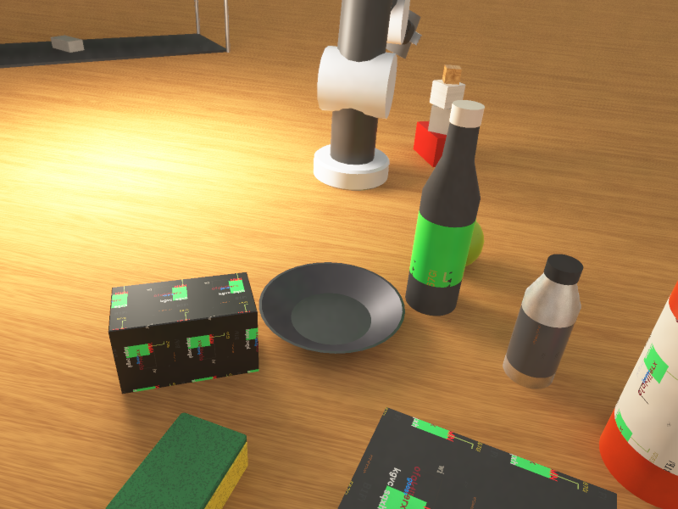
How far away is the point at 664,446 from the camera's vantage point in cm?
39.6

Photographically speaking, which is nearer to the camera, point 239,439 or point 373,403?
point 239,439

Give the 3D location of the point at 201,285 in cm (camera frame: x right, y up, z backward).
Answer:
(-12.9, -2.9, -50.2)

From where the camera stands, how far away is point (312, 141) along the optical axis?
3.391ft

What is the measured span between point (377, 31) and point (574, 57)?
1368mm

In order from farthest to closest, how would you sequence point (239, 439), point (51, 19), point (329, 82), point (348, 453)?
point (51, 19)
point (329, 82)
point (348, 453)
point (239, 439)

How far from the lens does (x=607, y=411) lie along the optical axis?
50.1cm

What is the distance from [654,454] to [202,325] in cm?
37.2

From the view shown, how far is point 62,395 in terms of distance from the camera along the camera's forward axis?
1.565ft

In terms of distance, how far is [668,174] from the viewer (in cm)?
100.5

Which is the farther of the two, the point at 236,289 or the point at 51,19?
the point at 51,19

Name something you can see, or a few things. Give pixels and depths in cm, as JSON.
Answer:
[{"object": "box", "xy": [183, 331], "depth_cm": 46.4}, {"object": "bottle", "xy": [447, 217], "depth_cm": 53.8}]

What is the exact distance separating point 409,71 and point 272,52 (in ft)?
1.40

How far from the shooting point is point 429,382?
1.701 ft

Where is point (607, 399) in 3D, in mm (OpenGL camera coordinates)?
(257, -139, -514)

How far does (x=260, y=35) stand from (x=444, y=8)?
1.21m

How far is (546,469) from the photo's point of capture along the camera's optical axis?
41.5 cm

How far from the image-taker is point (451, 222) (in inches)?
21.26
